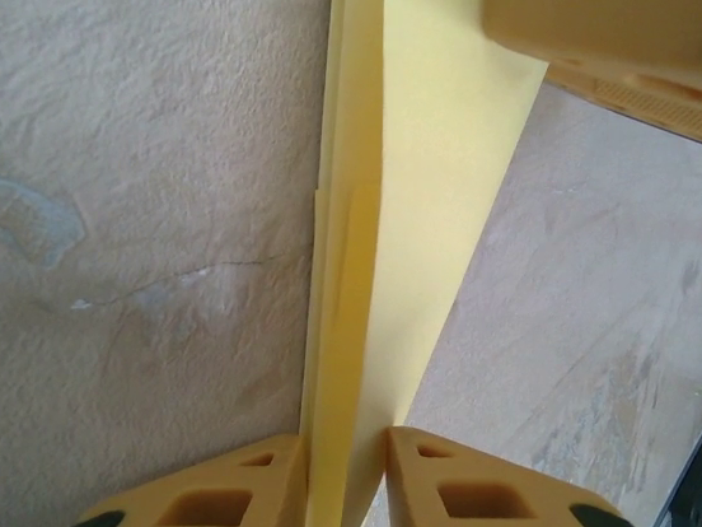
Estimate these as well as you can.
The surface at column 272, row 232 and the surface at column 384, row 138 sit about 2.5 centimetres from each other.
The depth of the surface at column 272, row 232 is 8.3 centimetres.
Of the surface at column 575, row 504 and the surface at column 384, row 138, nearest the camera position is the surface at column 575, row 504.
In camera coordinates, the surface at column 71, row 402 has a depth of 6.6 centimetres.
